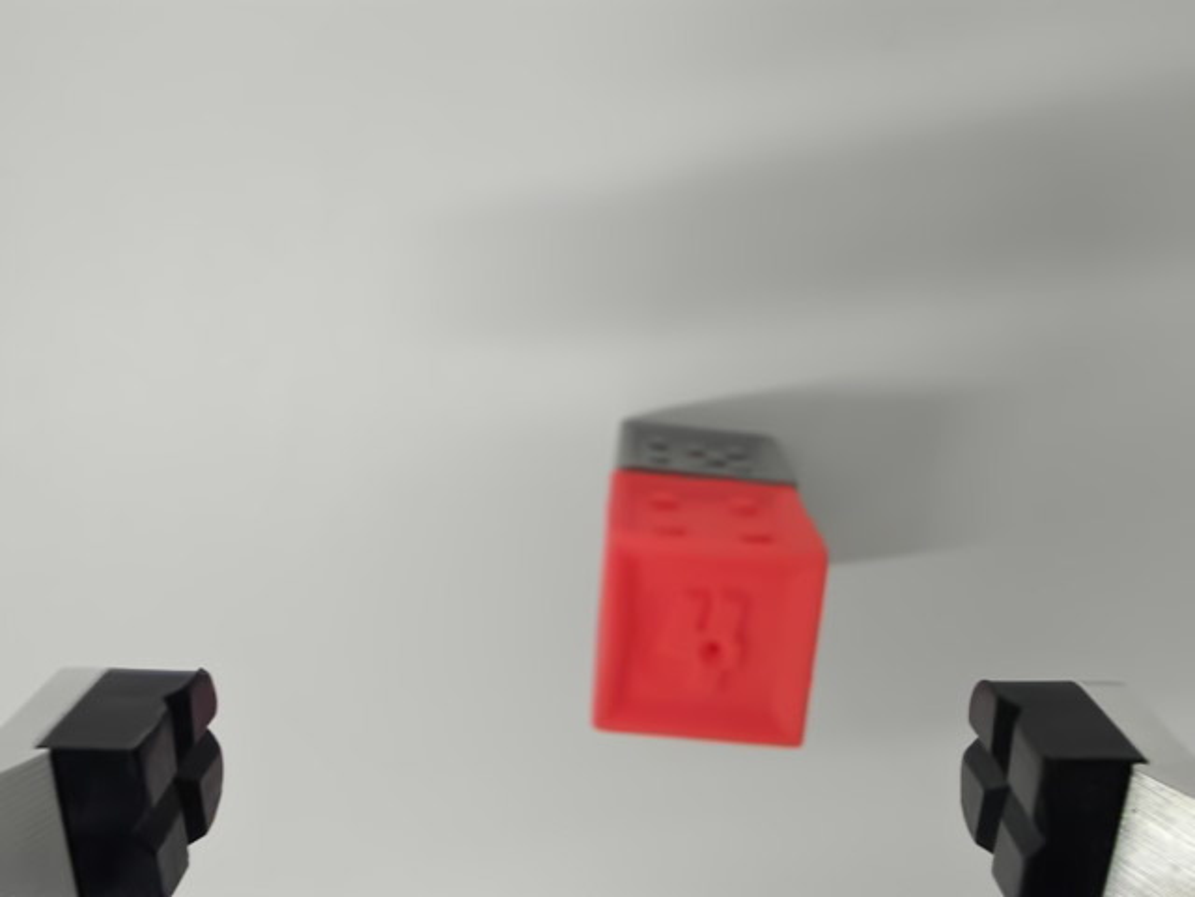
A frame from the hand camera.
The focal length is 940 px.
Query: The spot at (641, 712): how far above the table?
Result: around 10.5 centimetres
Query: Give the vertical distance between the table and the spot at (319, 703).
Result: around 0.0 centimetres
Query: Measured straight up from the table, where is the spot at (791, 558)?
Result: around 10.4 centimetres
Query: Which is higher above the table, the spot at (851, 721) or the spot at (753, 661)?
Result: the spot at (753, 661)
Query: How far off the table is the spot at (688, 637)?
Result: around 10.4 centimetres
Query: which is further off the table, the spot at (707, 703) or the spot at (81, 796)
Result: the spot at (81, 796)
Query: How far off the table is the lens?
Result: around 31.9 centimetres
